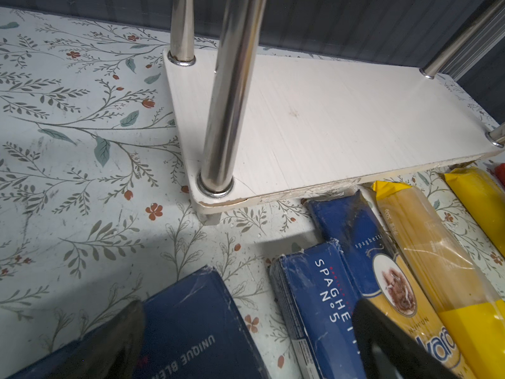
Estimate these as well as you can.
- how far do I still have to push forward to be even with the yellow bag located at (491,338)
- 5.6 cm
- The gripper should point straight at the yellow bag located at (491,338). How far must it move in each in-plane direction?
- right: 23.3 cm, down: 12.1 cm
